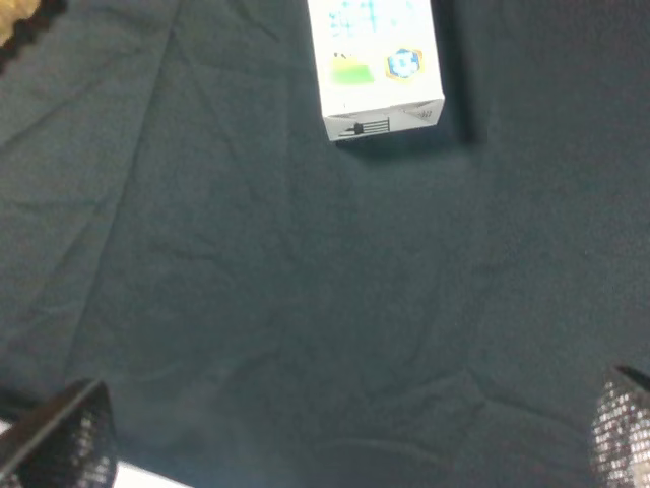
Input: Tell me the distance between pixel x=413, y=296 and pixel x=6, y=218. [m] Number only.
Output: 0.251
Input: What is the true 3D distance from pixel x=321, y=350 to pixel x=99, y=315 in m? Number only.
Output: 0.133
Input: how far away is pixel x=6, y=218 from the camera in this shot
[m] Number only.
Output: 0.382
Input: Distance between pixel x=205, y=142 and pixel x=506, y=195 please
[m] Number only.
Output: 0.181
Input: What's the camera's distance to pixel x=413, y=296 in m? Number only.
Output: 0.351
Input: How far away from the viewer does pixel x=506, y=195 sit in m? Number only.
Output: 0.358
